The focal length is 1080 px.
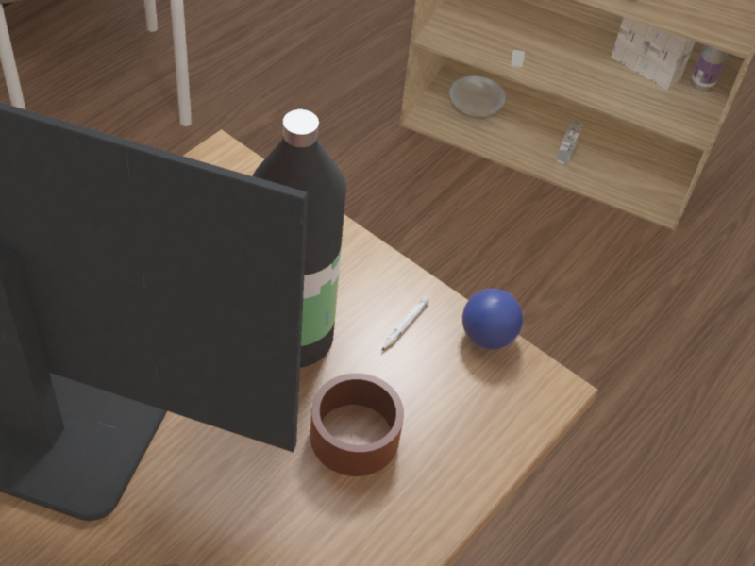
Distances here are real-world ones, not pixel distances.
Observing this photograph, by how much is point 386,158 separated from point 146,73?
0.671 m

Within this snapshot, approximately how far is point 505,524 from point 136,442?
114.8cm

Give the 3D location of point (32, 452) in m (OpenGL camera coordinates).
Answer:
(-0.334, -0.164, -1.042)

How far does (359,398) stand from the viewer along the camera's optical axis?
1.109 meters

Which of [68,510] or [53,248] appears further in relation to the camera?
[68,510]

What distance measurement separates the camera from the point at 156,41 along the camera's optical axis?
2.860 m

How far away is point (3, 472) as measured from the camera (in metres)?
1.027

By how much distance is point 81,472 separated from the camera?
103.3cm

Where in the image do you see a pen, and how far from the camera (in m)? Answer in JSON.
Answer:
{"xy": [406, 322], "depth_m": 1.181}

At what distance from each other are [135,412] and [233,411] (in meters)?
0.185

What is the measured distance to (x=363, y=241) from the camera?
1.261 m

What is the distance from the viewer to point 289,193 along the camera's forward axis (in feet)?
2.317

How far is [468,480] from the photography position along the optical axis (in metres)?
1.073

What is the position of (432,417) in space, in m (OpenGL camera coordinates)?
(0.057, -0.139, -1.116)

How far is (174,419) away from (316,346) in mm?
163

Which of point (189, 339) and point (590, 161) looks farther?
point (590, 161)

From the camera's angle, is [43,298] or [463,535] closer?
[43,298]

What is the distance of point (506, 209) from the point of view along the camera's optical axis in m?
2.576
